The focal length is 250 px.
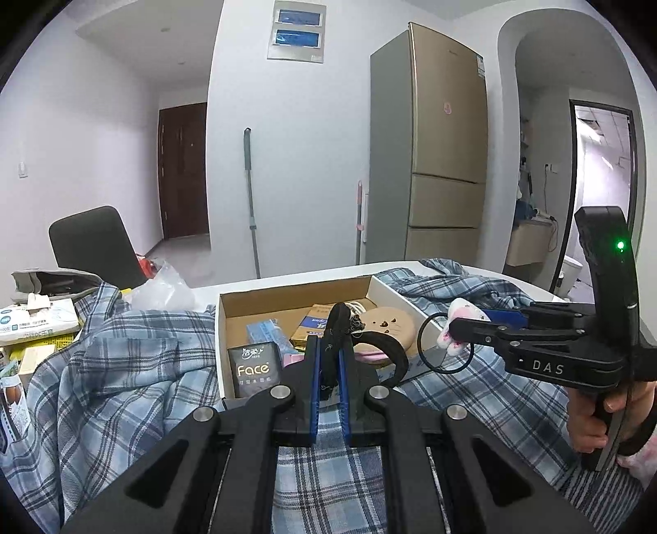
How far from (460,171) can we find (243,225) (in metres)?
1.165

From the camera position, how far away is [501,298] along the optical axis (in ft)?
1.128

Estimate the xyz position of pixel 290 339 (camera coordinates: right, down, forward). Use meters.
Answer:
(-0.042, 0.069, 0.272)

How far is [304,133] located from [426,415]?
4.695 feet

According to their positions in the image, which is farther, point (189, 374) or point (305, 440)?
point (189, 374)

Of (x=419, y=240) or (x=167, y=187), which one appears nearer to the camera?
(x=419, y=240)

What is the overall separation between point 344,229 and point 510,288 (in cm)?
120.9

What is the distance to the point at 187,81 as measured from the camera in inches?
96.06

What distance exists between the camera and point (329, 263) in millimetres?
1556

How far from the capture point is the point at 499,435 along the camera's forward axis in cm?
16.1

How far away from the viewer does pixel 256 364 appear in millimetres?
209

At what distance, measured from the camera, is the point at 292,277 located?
500 millimetres

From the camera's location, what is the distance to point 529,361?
0.102 meters

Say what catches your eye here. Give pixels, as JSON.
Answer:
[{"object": "black hair tie", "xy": [357, 337]}]

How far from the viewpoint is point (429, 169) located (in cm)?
98.9

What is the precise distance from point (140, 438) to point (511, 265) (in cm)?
213.0

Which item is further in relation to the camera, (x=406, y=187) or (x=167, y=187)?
(x=167, y=187)

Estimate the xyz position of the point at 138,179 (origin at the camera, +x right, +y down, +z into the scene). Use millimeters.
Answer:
(-2434, -1257, 2375)
